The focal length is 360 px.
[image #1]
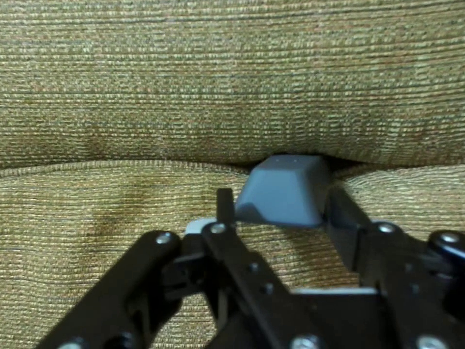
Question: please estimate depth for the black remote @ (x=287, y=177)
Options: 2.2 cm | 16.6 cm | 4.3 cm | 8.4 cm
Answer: 16.6 cm

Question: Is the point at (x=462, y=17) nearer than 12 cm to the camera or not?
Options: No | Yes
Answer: No

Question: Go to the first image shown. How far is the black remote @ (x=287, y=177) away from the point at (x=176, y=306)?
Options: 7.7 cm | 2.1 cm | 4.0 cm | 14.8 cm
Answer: 7.7 cm

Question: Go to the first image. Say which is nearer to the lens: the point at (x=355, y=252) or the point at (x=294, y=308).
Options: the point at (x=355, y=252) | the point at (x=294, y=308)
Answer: the point at (x=294, y=308)

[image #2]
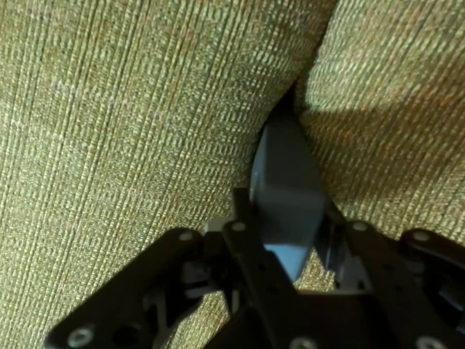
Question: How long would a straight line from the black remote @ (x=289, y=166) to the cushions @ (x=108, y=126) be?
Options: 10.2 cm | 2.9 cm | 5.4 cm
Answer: 10.2 cm

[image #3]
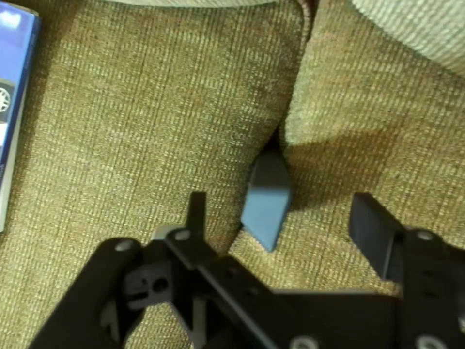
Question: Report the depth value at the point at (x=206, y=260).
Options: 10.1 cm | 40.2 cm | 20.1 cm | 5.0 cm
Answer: 10.1 cm

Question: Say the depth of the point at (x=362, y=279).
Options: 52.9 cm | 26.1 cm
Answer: 26.1 cm

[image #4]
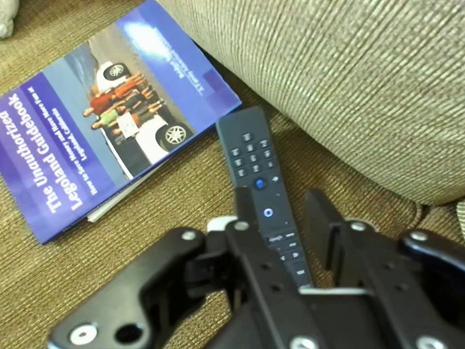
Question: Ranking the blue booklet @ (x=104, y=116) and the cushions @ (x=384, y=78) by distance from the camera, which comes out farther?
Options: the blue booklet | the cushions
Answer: the blue booklet

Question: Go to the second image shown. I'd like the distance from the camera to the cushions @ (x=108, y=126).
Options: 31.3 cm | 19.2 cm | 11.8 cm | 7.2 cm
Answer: 19.2 cm

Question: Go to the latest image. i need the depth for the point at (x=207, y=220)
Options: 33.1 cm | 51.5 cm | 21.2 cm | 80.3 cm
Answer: 33.1 cm

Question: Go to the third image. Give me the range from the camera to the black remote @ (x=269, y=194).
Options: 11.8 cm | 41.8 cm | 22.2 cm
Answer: 22.2 cm

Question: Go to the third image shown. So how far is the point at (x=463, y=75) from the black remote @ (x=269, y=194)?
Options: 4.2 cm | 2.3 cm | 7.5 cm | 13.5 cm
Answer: 13.5 cm

